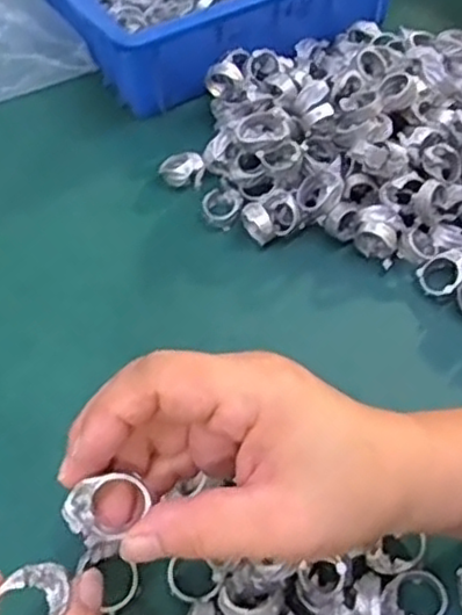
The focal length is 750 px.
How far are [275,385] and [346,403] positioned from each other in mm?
35

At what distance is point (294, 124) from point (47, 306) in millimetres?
184

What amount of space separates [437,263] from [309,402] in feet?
0.684

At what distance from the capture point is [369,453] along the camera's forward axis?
0.847 ft

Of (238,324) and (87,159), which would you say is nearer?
(238,324)

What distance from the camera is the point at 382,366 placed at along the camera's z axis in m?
0.408

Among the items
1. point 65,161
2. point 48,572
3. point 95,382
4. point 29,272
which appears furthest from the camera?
point 65,161

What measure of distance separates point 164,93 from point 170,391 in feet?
1.013

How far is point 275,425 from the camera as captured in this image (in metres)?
0.247

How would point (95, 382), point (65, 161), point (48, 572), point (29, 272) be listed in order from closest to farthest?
point (48, 572), point (95, 382), point (29, 272), point (65, 161)

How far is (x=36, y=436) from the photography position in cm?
38.5

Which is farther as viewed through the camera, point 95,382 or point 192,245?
point 192,245

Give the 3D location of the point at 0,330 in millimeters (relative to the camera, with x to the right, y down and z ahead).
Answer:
(-127, 12, 424)

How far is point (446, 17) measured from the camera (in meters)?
0.581

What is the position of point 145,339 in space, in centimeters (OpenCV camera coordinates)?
(-4.6, 1.7, 41.5)

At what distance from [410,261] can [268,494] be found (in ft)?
0.720

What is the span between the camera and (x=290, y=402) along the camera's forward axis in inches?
9.81

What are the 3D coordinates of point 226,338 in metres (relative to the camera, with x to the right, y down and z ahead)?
(-0.002, 0.017, 0.414)

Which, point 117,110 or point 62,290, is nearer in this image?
point 62,290

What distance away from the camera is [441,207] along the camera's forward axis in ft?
1.452

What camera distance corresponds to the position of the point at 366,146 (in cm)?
42.0

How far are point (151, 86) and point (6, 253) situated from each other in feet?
0.471

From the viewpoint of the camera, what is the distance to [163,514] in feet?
0.852
